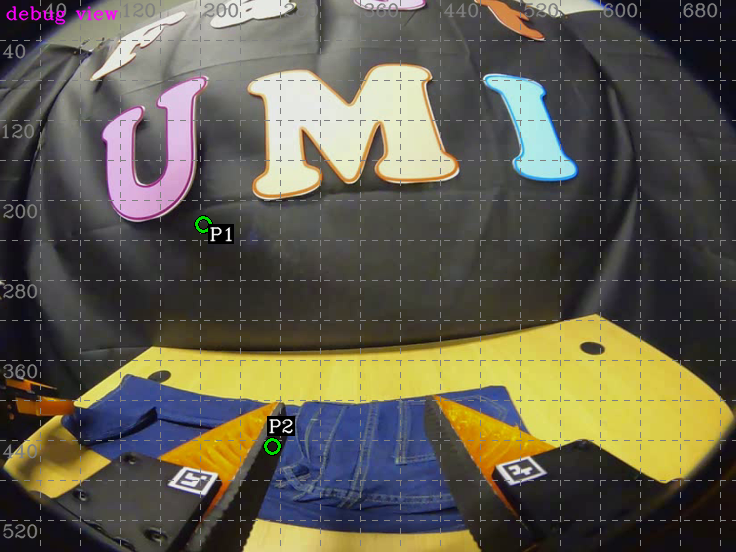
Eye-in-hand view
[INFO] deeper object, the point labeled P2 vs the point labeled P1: point labeled P1
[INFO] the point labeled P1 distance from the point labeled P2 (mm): 491
